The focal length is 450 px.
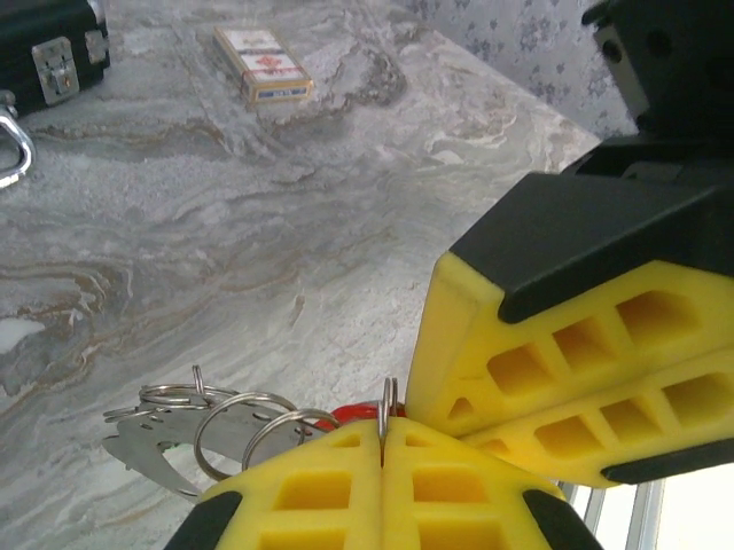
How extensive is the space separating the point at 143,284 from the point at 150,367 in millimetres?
53

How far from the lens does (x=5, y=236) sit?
0.255 metres

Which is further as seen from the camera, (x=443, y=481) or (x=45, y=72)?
(x=45, y=72)

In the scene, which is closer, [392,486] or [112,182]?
[392,486]

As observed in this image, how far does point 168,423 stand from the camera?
122mm

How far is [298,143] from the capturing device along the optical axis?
0.381 m

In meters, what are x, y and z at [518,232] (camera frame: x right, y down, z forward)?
(0.028, -0.008, 0.086)

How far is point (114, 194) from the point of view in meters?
0.294

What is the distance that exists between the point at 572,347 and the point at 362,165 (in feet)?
1.092

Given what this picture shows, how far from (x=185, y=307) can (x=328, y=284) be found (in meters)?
0.093

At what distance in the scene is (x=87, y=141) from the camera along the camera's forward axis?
1.019 feet

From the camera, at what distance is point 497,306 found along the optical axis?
0.073 meters

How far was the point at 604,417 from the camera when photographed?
83 mm

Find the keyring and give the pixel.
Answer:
[388,408]

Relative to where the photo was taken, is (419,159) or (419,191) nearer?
(419,191)

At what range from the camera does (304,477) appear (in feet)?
0.233

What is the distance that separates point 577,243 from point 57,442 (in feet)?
0.791

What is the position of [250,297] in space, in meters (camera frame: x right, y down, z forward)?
(-0.077, 0.014, 0.284)
